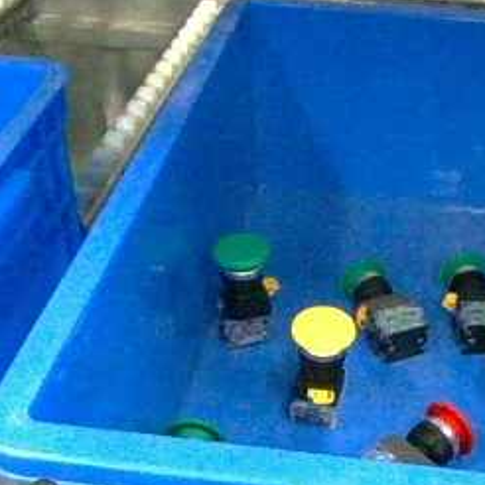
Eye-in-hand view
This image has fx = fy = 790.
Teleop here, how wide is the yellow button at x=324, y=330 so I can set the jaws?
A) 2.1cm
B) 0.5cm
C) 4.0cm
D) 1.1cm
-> C)
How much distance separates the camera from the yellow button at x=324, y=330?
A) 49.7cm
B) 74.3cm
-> A)
